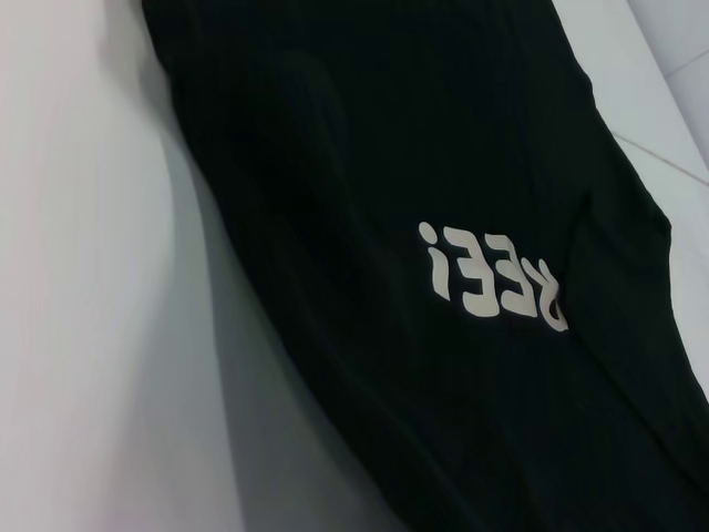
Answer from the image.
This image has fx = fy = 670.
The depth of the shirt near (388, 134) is 375 mm.
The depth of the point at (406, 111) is 400 mm.
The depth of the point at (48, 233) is 213 mm.
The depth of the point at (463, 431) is 304 mm.
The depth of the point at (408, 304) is 313 mm.
